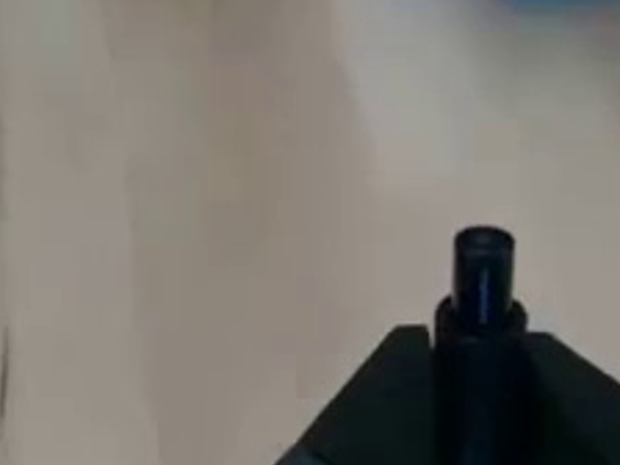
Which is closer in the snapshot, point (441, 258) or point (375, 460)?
point (375, 460)

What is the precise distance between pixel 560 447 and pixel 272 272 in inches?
9.22

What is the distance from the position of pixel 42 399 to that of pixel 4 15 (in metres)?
0.16

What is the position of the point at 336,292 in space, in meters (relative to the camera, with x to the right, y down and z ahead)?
(0.010, 0.020, 0.308)

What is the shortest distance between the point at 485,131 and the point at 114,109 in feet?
0.46

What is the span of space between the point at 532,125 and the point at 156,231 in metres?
0.14

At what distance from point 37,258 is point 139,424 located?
0.242 feet

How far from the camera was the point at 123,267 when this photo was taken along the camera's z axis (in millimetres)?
322

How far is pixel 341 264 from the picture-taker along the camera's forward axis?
31.2 centimetres

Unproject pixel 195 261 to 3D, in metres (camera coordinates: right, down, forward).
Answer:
(-0.039, 0.010, 0.320)

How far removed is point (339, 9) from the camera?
0.36m

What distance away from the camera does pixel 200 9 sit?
0.37 metres

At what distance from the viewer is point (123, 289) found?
319mm

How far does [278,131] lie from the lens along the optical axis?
338 millimetres

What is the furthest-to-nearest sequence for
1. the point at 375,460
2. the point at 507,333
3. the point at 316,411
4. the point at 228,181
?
the point at 228,181 > the point at 316,411 > the point at 507,333 > the point at 375,460

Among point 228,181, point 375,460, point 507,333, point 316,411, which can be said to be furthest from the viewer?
point 228,181

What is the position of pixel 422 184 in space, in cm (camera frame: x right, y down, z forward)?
(4.1, -1.7, 32.1)

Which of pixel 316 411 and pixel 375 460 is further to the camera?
pixel 316 411

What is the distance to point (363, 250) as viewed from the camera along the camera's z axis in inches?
12.33

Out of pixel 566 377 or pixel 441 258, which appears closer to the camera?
pixel 566 377

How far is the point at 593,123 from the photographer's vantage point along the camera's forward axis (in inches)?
12.67

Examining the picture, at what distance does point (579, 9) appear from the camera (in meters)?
0.34

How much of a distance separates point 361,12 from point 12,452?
20.4 cm
